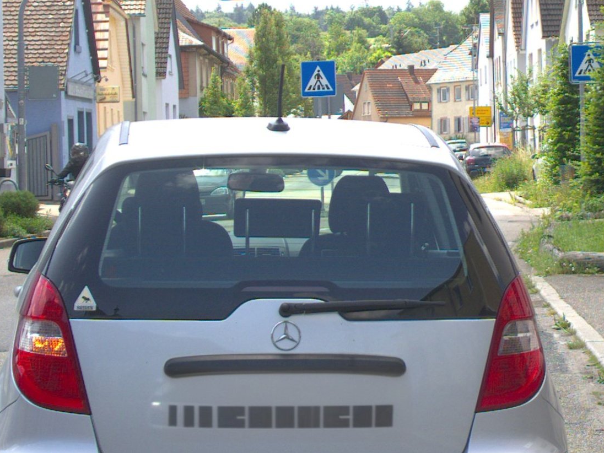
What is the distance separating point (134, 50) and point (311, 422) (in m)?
59.6

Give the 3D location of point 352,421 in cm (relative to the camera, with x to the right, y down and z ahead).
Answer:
(15, 55, 537)

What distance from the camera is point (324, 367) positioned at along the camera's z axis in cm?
539

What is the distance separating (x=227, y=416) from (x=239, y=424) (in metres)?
0.09

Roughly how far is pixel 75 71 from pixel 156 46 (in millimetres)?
31179

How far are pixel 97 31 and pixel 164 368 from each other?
4915 centimetres

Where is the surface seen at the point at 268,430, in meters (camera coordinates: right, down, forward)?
(-0.09, 0.57, 5.36)

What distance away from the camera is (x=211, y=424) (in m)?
5.40

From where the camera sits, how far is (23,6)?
51874 millimetres

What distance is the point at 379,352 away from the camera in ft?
17.8

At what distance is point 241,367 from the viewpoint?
17.6 ft

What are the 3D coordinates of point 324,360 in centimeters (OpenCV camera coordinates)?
(7, 38, 539)

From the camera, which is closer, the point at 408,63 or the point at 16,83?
the point at 408,63

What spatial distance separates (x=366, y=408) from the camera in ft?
17.7

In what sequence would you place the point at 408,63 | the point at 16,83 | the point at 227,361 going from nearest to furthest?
the point at 227,361 < the point at 408,63 < the point at 16,83

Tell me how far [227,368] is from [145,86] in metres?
61.3

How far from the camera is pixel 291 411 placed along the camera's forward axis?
5377 millimetres

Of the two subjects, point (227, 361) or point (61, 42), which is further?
point (61, 42)

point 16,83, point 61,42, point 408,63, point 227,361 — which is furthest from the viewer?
point 61,42

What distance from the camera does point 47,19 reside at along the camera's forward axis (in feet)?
169

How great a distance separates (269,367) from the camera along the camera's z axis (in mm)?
5385

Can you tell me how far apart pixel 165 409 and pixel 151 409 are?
0.04 m
